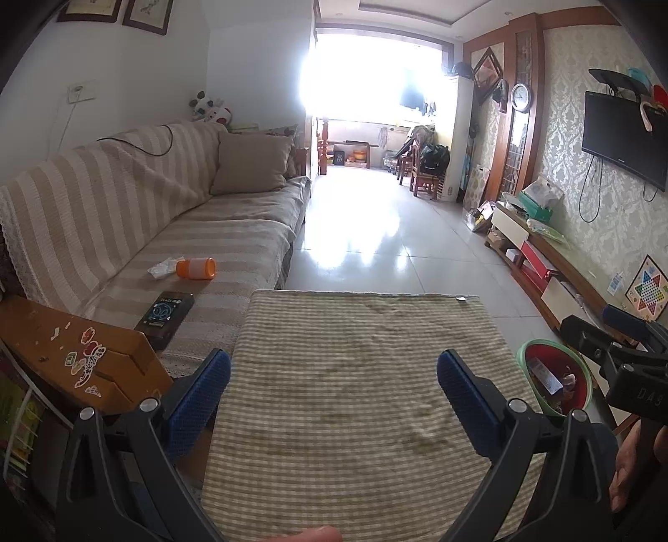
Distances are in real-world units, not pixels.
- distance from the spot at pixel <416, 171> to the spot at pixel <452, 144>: 0.6 meters
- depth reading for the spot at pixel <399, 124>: 3.8 meters
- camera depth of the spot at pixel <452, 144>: 2.5 meters
